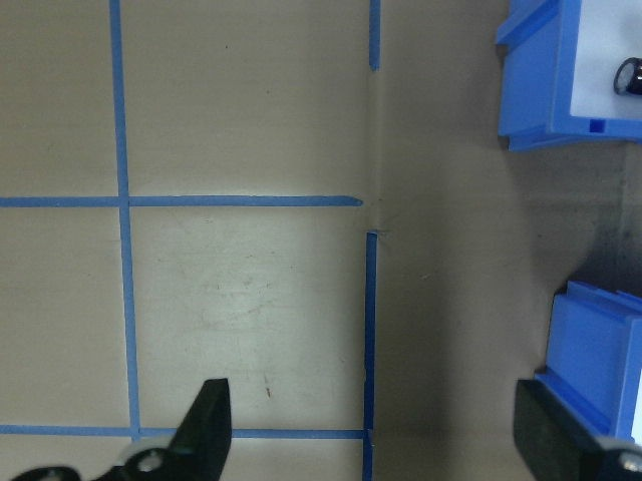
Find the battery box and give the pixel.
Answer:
(547, 69)

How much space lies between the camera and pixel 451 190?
1.403 ft

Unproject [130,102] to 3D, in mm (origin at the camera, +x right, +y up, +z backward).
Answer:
(-179, 127, -427)

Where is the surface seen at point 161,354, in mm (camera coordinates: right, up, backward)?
(-161, -111, -455)

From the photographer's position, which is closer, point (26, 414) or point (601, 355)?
point (601, 355)

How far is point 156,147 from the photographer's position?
1.415 feet

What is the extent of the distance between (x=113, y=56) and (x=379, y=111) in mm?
247

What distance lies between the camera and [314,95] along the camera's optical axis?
16.58 inches

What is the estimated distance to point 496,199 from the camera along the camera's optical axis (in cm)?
42.7

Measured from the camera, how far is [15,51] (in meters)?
0.424

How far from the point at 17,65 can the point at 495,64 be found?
43.5cm

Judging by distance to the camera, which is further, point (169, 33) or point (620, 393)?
point (169, 33)

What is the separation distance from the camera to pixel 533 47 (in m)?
0.353

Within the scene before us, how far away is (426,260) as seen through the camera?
0.436m

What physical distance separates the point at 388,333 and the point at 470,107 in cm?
22.2

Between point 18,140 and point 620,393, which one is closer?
point 620,393

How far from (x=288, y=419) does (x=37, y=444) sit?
259mm

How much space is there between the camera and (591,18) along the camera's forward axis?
387 millimetres
